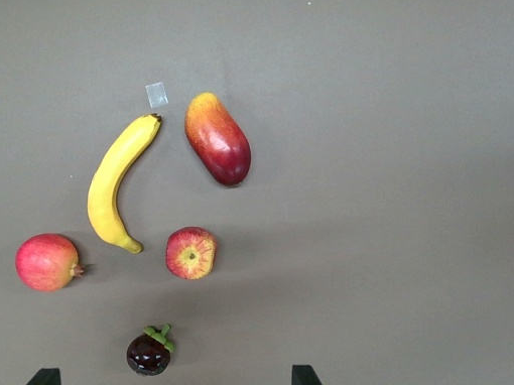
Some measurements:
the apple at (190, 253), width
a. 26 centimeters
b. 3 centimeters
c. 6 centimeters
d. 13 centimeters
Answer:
c.
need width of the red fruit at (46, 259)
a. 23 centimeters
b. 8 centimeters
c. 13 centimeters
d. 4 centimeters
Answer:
b.
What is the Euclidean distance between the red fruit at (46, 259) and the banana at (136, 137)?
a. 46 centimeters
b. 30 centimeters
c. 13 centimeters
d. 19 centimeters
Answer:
d.
